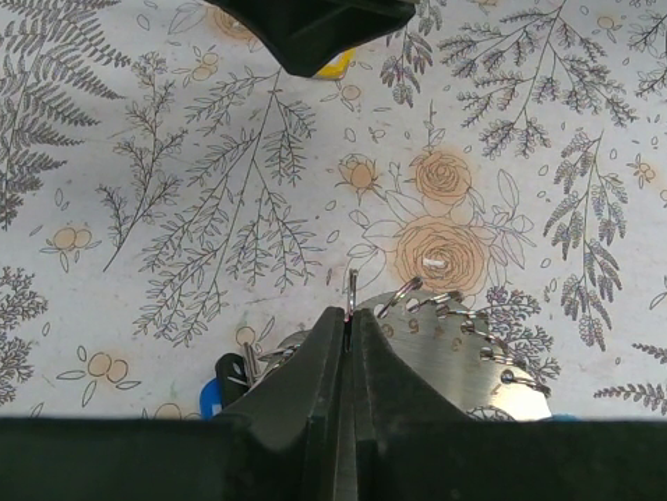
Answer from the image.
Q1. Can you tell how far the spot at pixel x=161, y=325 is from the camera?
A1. 22.5 centimeters

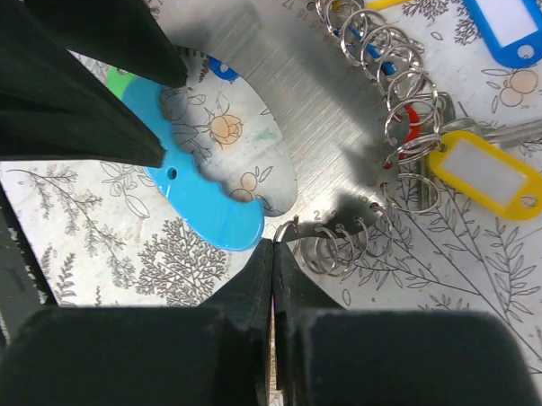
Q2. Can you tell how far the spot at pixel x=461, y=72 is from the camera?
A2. 15.1 centimeters

